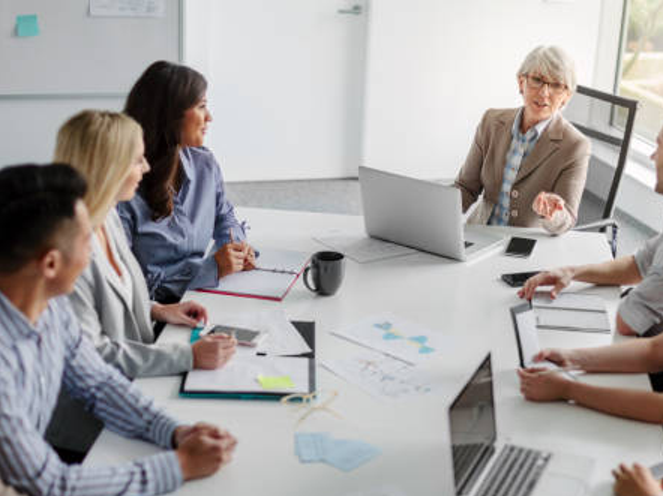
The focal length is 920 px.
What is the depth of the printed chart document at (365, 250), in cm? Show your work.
Edge pixels: (315, 239), (415, 252)
Real size: about 31.6 cm
Apparent size = sqrt((415 - 315)^2 + (252 - 239)^2) = 101 px
Depth = focal length * real size / apparent size = 920 * 31.6 / 101 = 287.8 cm
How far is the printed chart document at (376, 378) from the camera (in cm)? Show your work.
Edge pixels: (328, 358), (428, 392)
Real size: about 23.4 cm
Apparent size = sqrt((428 - 328)^2 + (392 - 358)^2) = 106 px
Depth = focal length * real size / apparent size = 920 * 23.4 / 106 = 203.1 cm
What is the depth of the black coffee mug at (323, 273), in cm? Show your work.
Edge pixels: (323, 250), (323, 296)
Real size: about 12.3 cm
Apparent size = 296 - 250 = 46 px
Depth = focal length * real size / apparent size = 920 * 12.3 / 46 = 246.0 cm
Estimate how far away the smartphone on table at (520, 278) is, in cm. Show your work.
Edge pixels: (500, 277), (539, 273)
Real size: about 11.0 cm
Apparent size = sqrt((539 - 500)^2 + (277 - 273)^2) = 39 px
Depth = focal length * real size / apparent size = 920 * 11.0 / 39 = 259.5 cm
